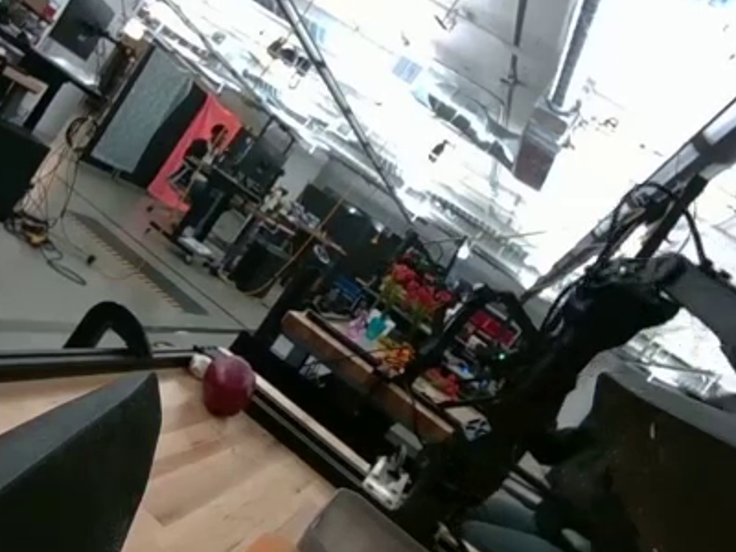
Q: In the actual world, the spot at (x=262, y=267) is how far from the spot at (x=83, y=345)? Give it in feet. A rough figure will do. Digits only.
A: 18
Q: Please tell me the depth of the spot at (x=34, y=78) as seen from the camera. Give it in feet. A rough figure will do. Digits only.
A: 11
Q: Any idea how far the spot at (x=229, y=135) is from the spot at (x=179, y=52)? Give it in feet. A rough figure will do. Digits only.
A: 3
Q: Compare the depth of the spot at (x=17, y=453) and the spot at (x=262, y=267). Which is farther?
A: spot at (x=262, y=267)
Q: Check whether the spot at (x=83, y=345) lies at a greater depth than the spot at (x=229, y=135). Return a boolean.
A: false
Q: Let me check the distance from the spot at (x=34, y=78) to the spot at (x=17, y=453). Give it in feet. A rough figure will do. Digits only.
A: 13
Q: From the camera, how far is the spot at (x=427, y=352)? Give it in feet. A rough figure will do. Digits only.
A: 6
